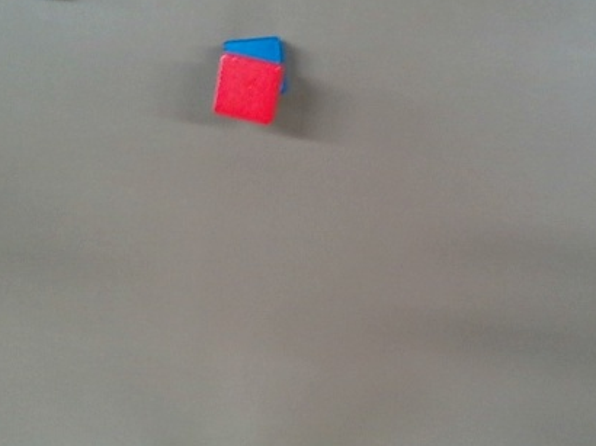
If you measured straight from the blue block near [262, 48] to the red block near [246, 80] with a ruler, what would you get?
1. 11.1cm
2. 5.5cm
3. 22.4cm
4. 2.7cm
2
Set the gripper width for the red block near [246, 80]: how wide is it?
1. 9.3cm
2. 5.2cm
2
